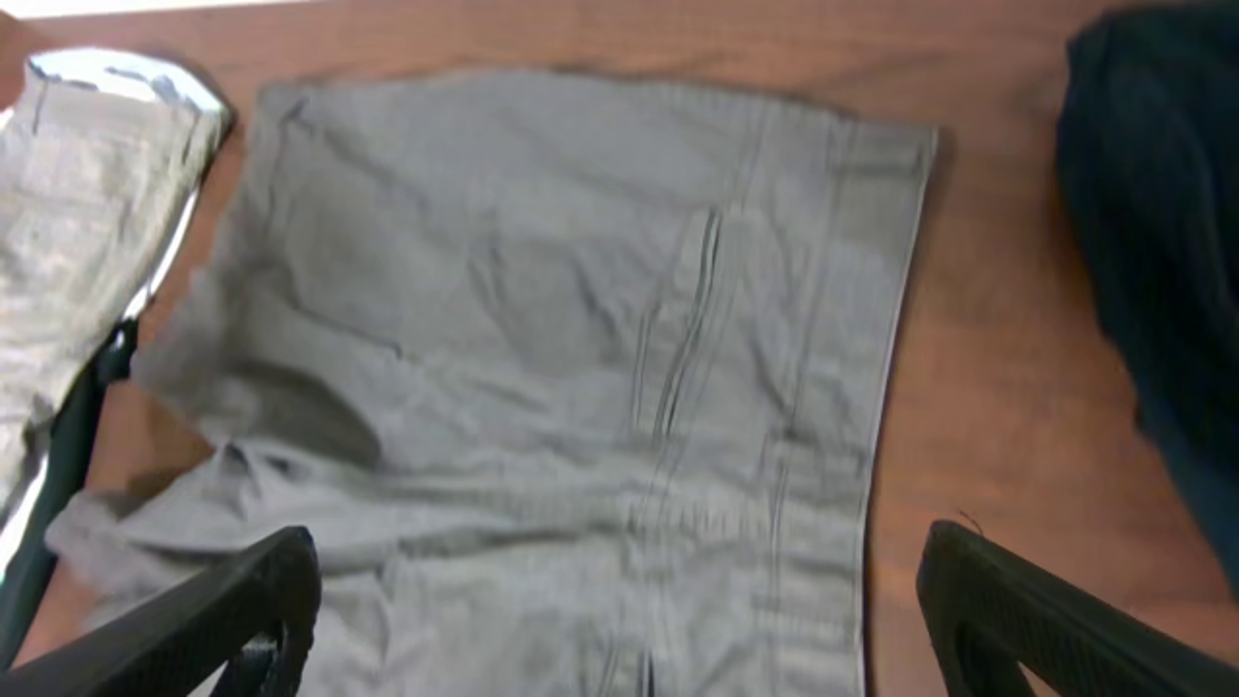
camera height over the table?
33.1 cm
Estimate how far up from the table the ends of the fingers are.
23.7 cm
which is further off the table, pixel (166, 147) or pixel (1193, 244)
Pixel (1193, 244)
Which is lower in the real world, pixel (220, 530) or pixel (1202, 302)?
Pixel (220, 530)
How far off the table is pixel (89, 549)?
1.6 cm
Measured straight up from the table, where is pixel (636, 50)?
0.0 cm
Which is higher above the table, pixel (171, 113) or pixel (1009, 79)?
Pixel (171, 113)
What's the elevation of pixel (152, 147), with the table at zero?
2.7 cm
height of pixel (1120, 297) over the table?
2.8 cm
